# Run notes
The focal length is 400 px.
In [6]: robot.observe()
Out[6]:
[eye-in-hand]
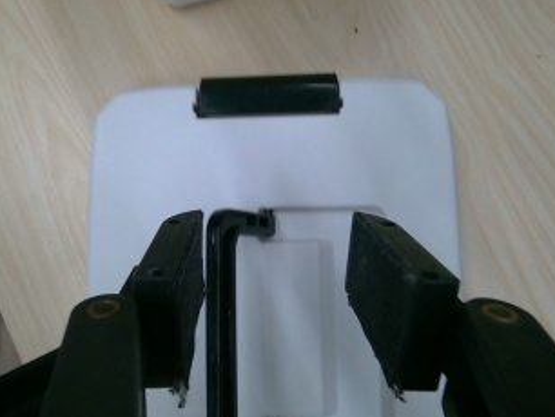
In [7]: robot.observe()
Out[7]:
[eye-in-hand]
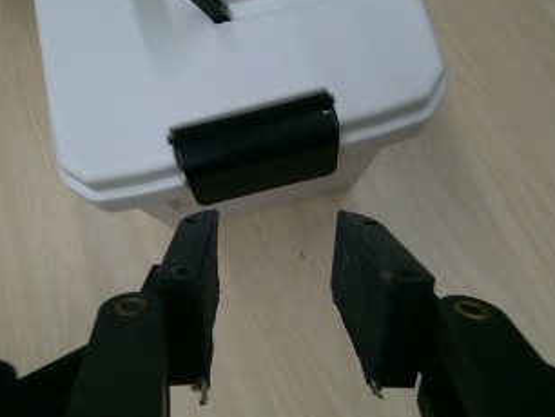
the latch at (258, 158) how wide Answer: My estimate is 3.6cm.
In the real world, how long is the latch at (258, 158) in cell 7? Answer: I'd guess 6.7cm.
